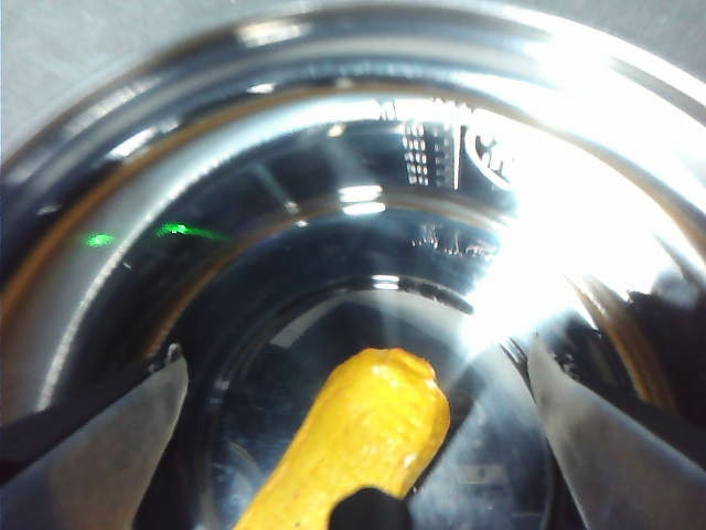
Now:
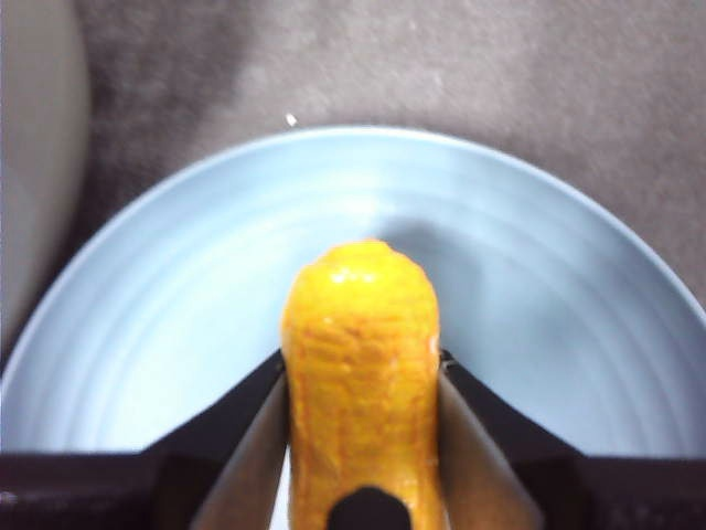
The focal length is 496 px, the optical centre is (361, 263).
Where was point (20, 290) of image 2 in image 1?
out of view
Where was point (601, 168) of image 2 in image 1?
out of view
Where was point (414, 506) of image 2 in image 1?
out of view
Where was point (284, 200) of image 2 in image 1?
out of view
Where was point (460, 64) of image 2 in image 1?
out of view
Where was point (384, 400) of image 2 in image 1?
out of view
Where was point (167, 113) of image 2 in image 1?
out of view
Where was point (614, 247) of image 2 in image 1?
out of view
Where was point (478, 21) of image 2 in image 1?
out of view
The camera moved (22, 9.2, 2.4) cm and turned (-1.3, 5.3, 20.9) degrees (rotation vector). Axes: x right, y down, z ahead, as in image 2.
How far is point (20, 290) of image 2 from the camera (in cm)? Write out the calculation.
Match in image 1: out of view, so can't triangulate
Depth by eye ~ 14.1 cm
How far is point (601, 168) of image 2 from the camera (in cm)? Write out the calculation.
Match in image 1: out of view, so can't triangulate
Depth by eye ~ 15.0 cm
